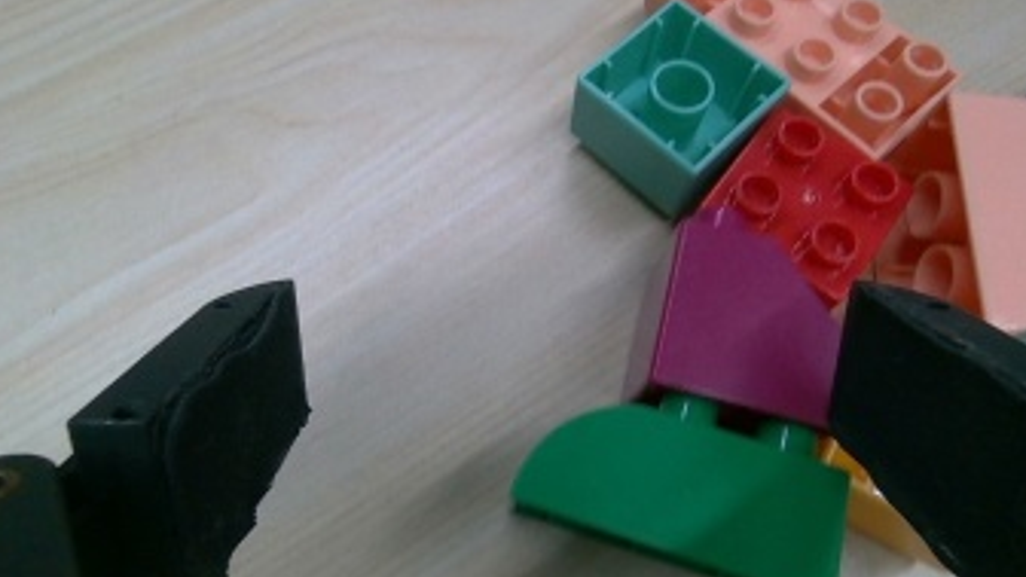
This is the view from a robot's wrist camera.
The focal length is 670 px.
(1) Give me the width of the teal brick seen at (x=673, y=99), please.
1. 0.7 centimetres
2. 3.3 centimetres
3. 1.6 centimetres
4. 6.9 centimetres
Solution: 2
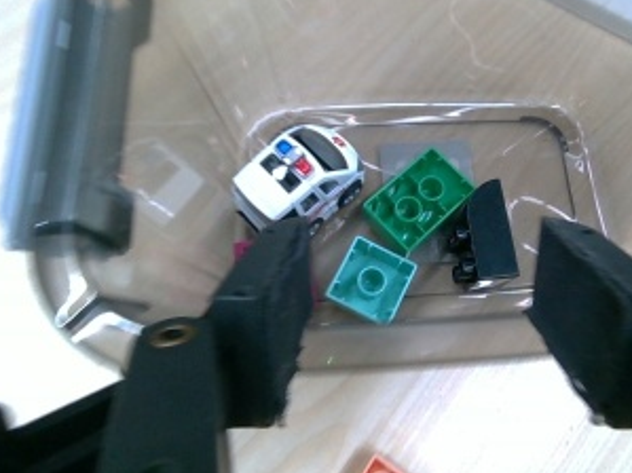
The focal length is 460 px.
(2) Give me the width of the car seen at (x=299, y=180), please.
1. 6.3 centimetres
2. 2.4 centimetres
3. 1.4 centimetres
4. 3.8 centimetres
Solution: 1
